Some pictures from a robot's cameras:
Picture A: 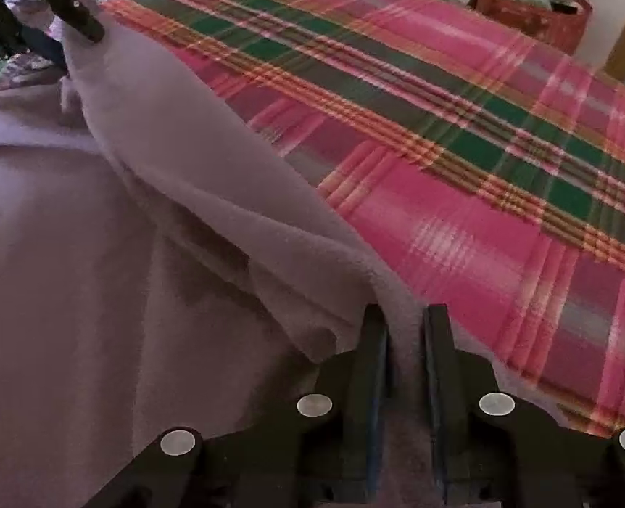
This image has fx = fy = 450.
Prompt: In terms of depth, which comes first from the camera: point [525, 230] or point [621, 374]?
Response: point [621, 374]

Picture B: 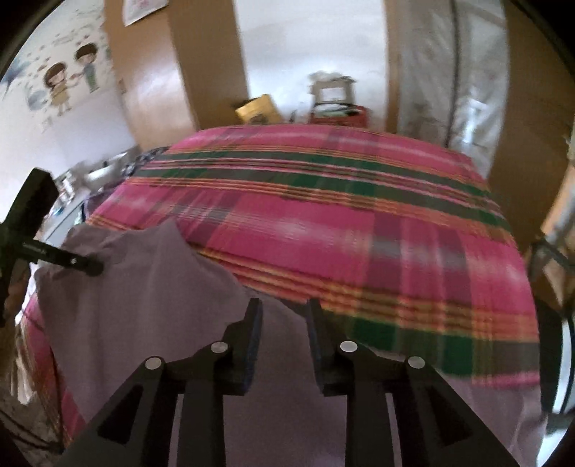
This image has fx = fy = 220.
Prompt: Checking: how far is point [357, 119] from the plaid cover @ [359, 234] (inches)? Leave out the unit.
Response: 41.0

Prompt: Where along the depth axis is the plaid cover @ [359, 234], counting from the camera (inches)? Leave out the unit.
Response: 8.8

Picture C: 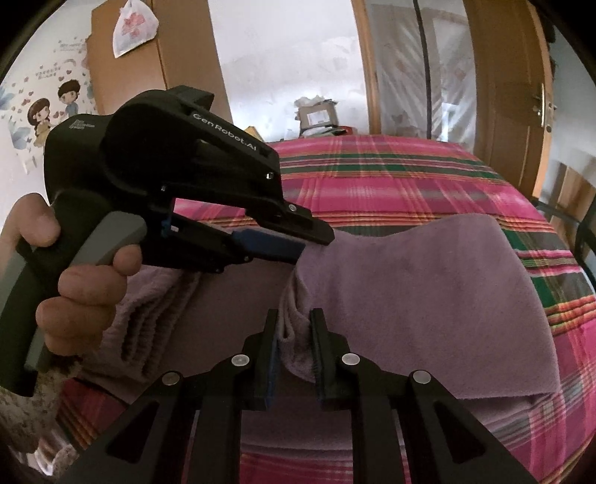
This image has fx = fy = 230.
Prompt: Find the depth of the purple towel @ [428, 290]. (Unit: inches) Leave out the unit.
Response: 4.6

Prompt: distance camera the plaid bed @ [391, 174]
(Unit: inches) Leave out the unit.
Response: 12.6

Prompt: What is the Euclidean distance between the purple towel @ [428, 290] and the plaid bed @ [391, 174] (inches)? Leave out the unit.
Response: 10.2

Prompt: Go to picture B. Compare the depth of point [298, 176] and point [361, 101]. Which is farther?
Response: point [361, 101]

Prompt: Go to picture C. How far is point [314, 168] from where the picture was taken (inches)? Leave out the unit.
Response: 14.9

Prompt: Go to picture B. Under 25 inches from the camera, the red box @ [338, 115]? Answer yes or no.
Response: No.

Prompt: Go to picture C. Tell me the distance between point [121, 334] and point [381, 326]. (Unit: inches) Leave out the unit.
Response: 6.5

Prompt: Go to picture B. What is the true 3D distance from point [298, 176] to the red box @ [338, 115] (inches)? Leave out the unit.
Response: 35.4

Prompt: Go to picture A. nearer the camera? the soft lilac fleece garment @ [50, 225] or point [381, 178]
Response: soft lilac fleece garment @ [50, 225]

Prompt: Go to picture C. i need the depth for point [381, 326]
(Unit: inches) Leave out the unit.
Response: 4.5

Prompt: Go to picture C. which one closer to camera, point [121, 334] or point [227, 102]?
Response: point [121, 334]

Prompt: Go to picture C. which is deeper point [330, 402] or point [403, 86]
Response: point [403, 86]

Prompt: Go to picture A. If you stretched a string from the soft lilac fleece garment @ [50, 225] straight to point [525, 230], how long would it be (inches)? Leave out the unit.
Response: 11.6

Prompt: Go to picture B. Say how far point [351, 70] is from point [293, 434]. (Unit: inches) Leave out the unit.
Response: 56.9

